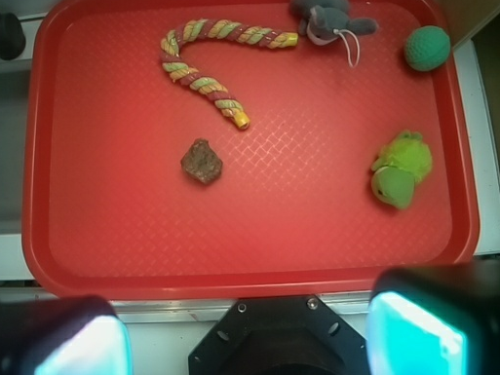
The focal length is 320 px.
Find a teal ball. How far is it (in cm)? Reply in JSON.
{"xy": [427, 47], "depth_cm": 28.6}
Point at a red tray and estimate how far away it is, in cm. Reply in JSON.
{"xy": [130, 240], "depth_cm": 28.8}
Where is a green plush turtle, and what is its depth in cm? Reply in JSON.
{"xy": [402, 168], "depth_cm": 27.2}
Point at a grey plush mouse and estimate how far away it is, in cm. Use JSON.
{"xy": [330, 18], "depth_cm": 27.4}
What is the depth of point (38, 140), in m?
0.289
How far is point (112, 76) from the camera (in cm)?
30.7
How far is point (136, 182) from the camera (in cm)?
29.4
